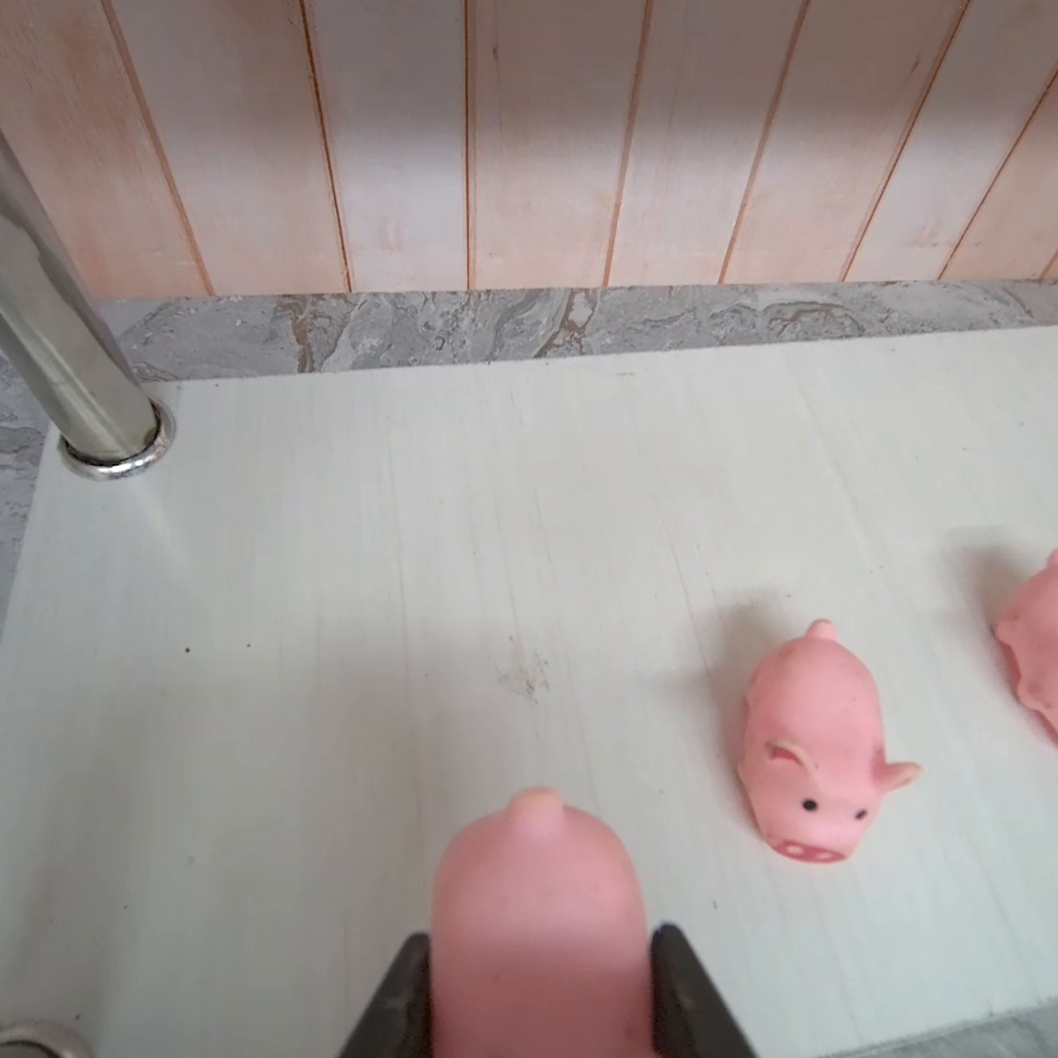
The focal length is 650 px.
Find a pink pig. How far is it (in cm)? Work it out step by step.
Location: (815, 772)
Opposite edges: (743, 785), (880, 714)
Apparent size = √((880 - 743)² + (785 - 714)²) = 154 px
Actual size ≈ 3.3 cm
Depth = focal length × actual size / apparent size = 650 × 3.3 / 154 = 13.9 cm
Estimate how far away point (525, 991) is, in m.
0.080
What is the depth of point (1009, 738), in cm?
17.0
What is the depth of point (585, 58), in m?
0.276
